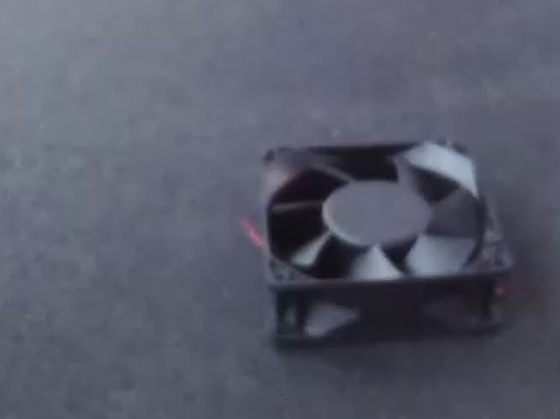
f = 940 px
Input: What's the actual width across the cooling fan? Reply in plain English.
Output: It's about 9.2 centimeters across.
